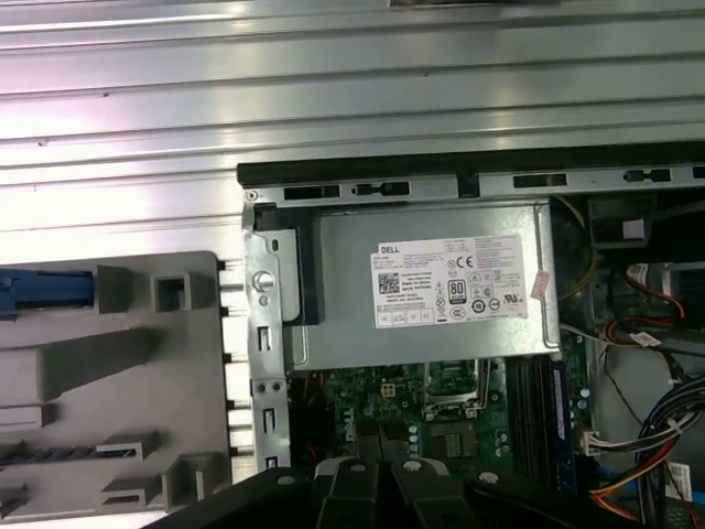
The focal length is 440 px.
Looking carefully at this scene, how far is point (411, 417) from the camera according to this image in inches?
14.01

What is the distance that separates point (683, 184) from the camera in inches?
8.51

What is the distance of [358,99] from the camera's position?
384 mm

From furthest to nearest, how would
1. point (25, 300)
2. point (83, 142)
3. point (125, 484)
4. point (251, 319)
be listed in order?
point (83, 142)
point (125, 484)
point (25, 300)
point (251, 319)

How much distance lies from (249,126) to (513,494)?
1.157ft

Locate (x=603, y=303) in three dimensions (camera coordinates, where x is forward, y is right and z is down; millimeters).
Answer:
(341, 199, 26)

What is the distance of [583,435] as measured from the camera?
1.117 ft

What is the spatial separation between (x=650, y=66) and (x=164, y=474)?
0.538m

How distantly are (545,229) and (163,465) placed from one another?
1.123 ft

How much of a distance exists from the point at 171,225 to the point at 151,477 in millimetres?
210

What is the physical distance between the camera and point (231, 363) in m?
0.371

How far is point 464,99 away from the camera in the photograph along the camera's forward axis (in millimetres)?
386

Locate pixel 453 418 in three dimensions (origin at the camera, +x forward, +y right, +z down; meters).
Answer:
(0.356, 0.084, 0.121)

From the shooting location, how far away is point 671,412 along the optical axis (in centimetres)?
31.0

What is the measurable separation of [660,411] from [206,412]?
350mm

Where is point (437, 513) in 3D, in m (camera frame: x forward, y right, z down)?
(0.090, 0.018, 0.050)

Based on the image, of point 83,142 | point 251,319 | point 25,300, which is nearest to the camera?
point 251,319

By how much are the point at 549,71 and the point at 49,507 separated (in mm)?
570

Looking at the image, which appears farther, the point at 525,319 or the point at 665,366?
the point at 665,366

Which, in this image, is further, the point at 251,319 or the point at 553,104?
the point at 553,104

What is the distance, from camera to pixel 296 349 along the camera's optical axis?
216mm

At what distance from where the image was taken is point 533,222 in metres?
0.222

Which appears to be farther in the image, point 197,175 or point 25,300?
point 197,175
